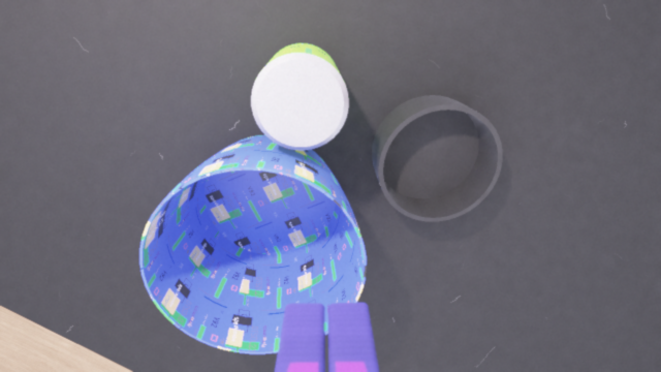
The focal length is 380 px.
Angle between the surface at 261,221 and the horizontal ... 0 degrees
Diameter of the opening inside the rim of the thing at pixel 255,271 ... 178 millimetres
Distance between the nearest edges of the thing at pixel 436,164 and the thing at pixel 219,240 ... 37 millimetres
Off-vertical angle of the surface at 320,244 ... 11 degrees
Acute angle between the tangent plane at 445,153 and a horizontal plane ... 0 degrees
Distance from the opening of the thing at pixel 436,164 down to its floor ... 45 millimetres
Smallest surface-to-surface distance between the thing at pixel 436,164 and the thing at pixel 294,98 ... 55 millimetres
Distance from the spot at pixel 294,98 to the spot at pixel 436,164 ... 204 millimetres
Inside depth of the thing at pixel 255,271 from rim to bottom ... 134 millimetres
